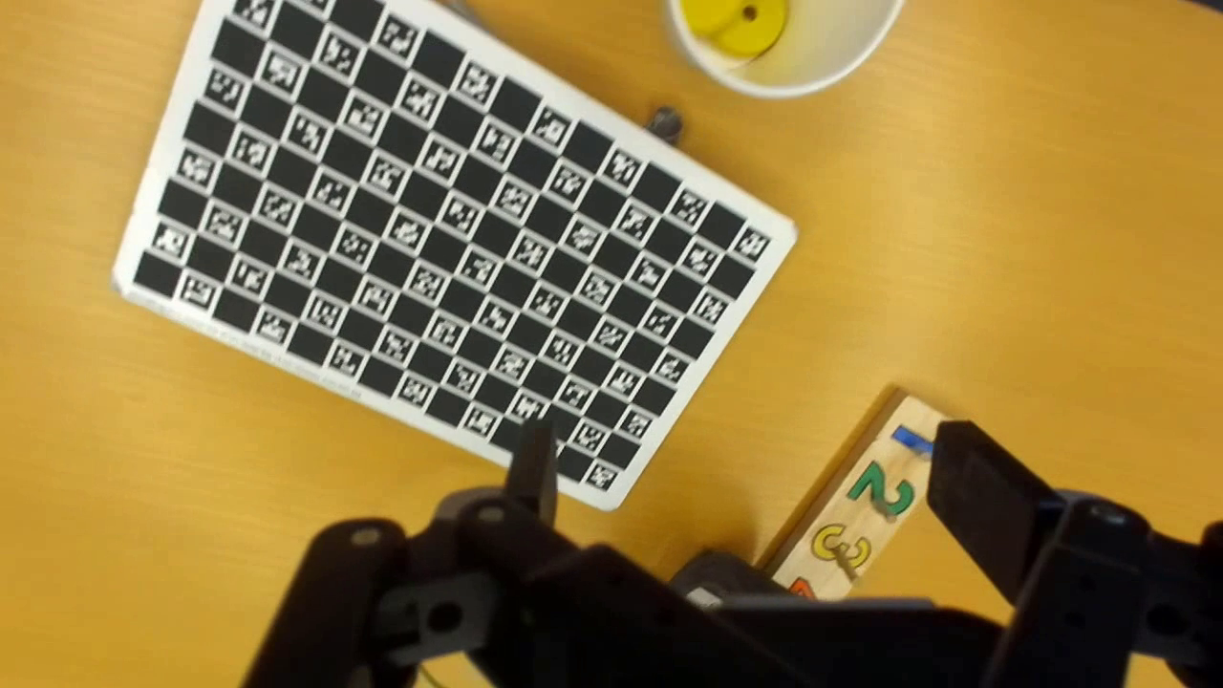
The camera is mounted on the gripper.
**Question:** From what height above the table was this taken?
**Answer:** Roughly 37.9 centimetres.

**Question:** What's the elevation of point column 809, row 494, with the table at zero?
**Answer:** Roughly 0.0 centimetres.

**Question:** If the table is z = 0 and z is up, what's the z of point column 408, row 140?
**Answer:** Roughly 1.6 centimetres.

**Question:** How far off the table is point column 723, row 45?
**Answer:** Roughly 1.6 centimetres.

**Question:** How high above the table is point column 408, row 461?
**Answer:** Roughly 0.0 centimetres.

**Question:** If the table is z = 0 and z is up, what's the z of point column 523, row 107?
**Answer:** Roughly 1.9 centimetres.

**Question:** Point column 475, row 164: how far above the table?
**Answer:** Roughly 1.7 centimetres.

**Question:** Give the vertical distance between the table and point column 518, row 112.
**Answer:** Roughly 1.9 centimetres.

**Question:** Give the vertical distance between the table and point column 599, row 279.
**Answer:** Roughly 1.5 centimetres.

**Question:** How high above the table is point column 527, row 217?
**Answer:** Roughly 1.6 centimetres.

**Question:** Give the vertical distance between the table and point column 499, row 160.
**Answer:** Roughly 1.7 centimetres.

